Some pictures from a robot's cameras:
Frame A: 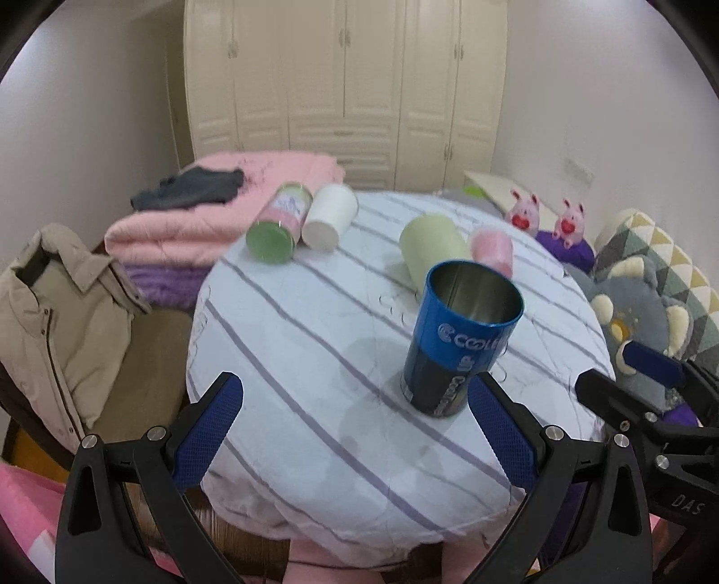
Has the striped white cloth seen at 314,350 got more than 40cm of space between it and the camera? Nope.
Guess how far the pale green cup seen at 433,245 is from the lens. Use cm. 28.4cm.
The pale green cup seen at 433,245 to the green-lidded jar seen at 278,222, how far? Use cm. 18.1cm.
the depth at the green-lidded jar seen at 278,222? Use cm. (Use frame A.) 31.7cm.
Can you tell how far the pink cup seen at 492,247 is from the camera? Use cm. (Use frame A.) 30.2cm.
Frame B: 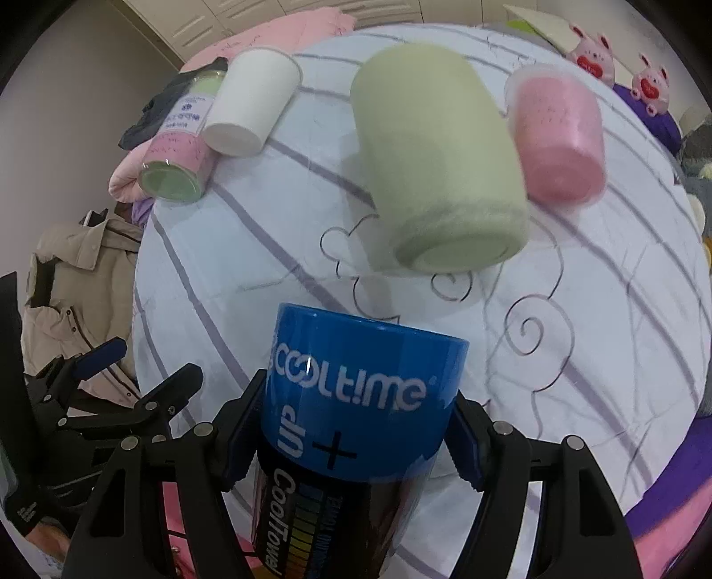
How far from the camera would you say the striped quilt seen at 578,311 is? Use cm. 10.5cm.
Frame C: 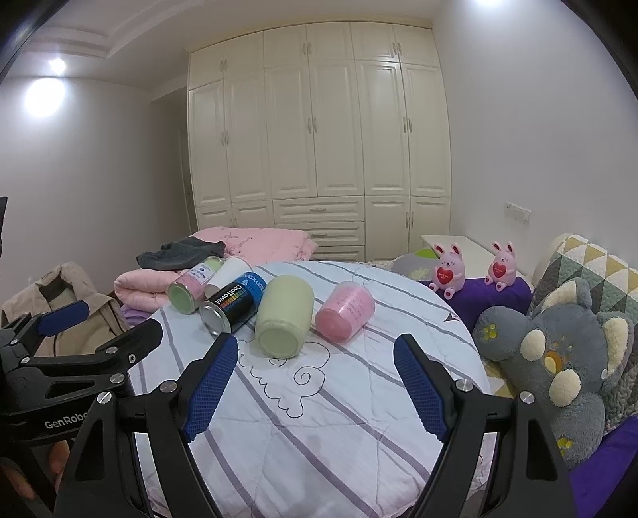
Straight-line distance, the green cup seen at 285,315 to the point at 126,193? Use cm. 300.4cm.
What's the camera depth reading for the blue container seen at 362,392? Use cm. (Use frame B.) 6.6cm.
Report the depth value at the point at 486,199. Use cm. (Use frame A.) 129.5cm.
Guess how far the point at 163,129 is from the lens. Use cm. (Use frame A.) 227.2cm.
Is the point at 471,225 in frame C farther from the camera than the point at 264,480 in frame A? Yep.
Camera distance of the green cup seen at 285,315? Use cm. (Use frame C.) 28.8cm.
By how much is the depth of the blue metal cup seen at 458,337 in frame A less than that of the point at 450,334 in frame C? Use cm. 16.0cm.
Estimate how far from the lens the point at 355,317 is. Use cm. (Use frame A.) 28.5cm.
